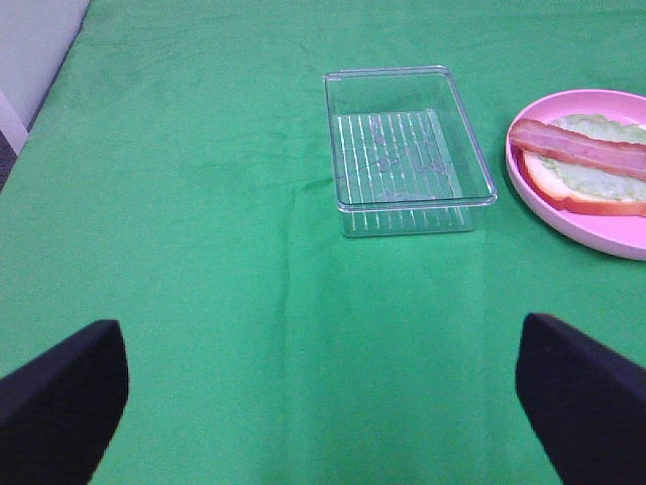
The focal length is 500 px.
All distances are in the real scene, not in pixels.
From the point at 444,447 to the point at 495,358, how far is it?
78 mm

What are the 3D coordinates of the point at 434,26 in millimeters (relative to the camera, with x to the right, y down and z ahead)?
(153, -260, 673)

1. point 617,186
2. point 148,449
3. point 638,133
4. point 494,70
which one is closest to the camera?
point 148,449

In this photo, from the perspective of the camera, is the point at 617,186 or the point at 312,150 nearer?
the point at 617,186

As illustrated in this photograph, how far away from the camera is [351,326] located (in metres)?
0.39

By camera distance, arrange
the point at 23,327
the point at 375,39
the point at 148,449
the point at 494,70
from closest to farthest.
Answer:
1. the point at 148,449
2. the point at 23,327
3. the point at 494,70
4. the point at 375,39

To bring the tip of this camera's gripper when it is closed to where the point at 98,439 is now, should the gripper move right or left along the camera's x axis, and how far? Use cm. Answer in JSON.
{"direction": "left", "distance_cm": 4.7}

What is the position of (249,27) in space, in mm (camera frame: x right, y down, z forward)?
(-96, -260, 678)

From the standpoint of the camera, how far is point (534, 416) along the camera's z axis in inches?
4.50

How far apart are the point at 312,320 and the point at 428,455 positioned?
4.94 inches

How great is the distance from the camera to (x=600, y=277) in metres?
0.42

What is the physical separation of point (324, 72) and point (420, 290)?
0.32 metres

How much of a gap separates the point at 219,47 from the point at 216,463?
501 millimetres

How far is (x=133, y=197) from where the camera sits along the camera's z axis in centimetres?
48.2

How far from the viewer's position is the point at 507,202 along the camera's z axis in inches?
18.59

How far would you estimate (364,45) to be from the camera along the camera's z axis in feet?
2.12

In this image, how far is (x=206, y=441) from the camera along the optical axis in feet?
1.12

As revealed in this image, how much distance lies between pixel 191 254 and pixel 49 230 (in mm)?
135

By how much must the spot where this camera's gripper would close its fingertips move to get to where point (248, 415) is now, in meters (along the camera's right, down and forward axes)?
(-0.050, 0.105, 0.229)

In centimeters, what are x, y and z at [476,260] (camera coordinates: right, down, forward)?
(13.5, 3.4, 43.1)

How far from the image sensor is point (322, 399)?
35.6cm

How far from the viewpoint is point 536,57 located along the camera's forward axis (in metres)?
0.62

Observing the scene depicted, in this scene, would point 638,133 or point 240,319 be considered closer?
point 240,319

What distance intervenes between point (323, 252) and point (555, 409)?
1.103 ft

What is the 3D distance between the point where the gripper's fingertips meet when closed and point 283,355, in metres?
0.27

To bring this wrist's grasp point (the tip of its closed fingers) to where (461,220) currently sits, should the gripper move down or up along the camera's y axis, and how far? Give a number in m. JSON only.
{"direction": "up", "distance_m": 0.031}

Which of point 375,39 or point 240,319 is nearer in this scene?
point 240,319
